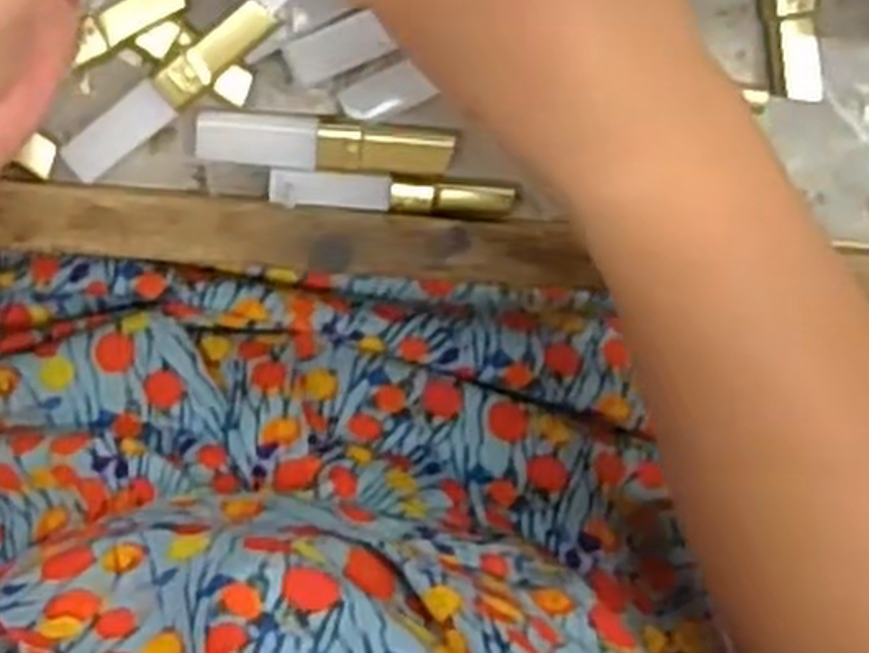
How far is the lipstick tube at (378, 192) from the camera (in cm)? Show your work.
Endpoints: (266, 186), (519, 205)
Actual span ≈ 7.5 cm
Span in the image = √((519 - 266)² + (205 - 186)²) = 254 px
Focal length ≈ 1230 px
Depth = focal length · actual span / span in the image = 1230 · 7.5 / 254 = 36.3 cm
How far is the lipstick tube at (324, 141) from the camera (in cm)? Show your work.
Endpoints: (192, 136), (457, 151)
Actual span ≈ 7.8 cm
Span in the image = √((457 - 192)² + (151 - 136)²) = 265 px
Depth = focal length · actual span / span in the image = 1230 · 7.8 / 265 = 36.2 cm
